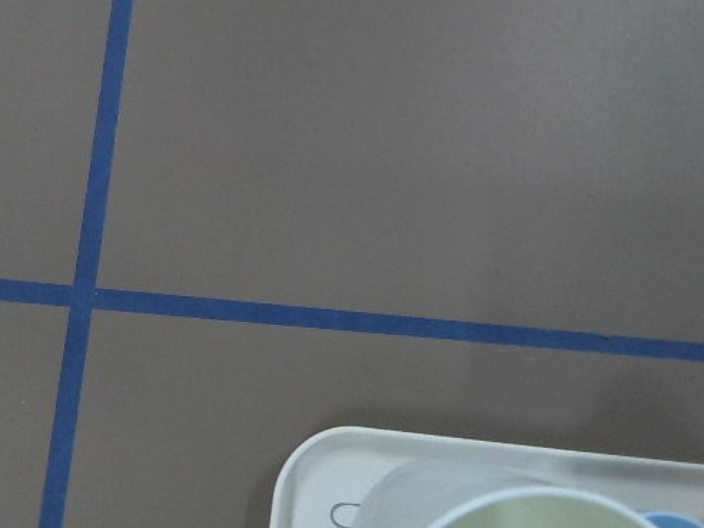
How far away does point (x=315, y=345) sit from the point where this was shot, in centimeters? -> 32.2 cm
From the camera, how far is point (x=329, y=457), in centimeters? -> 31.0 cm
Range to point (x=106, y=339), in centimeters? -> 30.1 cm
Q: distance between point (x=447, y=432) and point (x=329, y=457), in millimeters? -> 61 mm
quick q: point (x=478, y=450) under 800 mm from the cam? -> yep
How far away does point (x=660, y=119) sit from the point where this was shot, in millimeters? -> 390 mm
